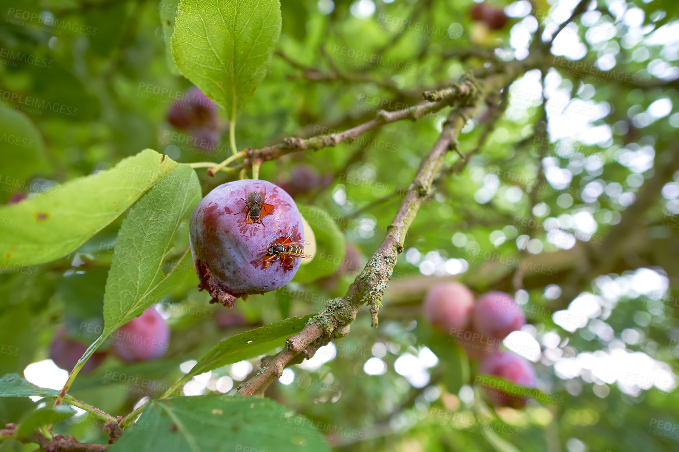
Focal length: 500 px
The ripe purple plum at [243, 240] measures 39 mm across.
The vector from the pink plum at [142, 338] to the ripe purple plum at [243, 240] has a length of 239 mm.
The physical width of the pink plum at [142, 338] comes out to 34 mm.
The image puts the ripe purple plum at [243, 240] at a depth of 167 mm.
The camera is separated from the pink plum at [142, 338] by 364 mm.
